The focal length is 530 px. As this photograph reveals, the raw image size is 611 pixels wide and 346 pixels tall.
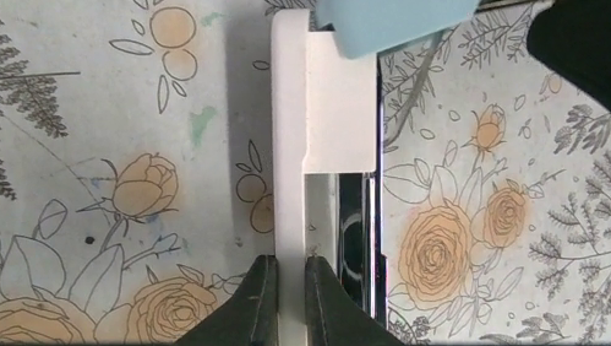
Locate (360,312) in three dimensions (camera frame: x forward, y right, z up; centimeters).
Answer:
(9.7, 1.0, -2.6)

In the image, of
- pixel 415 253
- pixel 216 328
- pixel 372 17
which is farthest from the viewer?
pixel 415 253

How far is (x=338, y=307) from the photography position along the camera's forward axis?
10.1cm

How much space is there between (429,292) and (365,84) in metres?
0.102

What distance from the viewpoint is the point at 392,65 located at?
186 millimetres

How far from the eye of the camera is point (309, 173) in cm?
14.1

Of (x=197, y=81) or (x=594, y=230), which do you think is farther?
(x=594, y=230)

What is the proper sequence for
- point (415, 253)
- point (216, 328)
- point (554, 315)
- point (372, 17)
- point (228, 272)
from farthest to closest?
point (554, 315), point (415, 253), point (228, 272), point (372, 17), point (216, 328)

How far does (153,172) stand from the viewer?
145mm

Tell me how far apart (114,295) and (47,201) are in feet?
0.101

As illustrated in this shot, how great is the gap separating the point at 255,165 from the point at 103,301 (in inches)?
2.28

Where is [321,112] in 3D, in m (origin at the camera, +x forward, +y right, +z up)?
(0.139, 0.004, 0.016)

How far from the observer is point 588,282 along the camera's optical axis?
265 millimetres

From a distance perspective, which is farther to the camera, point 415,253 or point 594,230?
point 594,230

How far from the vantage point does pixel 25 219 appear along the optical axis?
0.424 ft

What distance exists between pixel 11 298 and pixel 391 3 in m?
0.120

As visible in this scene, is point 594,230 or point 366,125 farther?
point 594,230

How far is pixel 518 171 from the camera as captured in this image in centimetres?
22.8

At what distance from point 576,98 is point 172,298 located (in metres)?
0.203

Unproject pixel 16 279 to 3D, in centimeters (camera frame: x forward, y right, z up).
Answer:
(12.9, -7.2, -2.6)

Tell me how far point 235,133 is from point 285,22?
3.7cm

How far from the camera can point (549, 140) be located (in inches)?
9.35

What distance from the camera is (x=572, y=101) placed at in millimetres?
245
